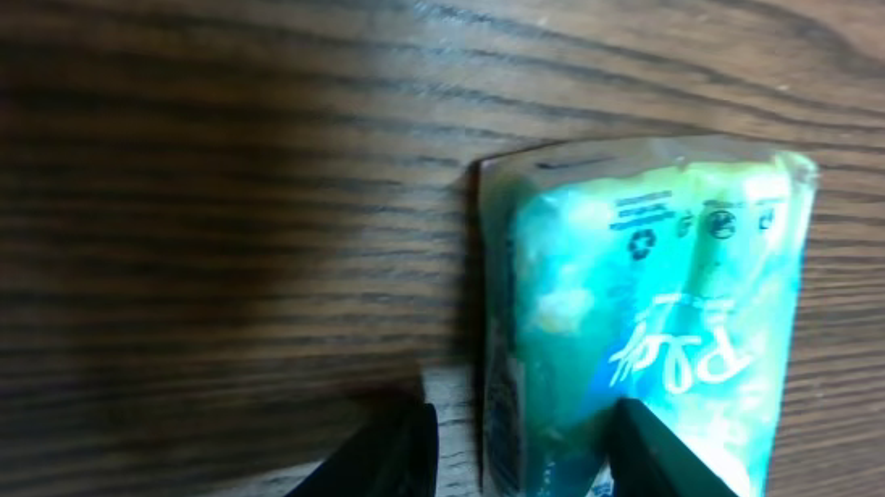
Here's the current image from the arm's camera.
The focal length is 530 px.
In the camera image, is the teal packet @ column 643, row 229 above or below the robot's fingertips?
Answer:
Above
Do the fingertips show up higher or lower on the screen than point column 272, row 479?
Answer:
Higher
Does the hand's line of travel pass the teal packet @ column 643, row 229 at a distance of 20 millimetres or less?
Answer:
Nope
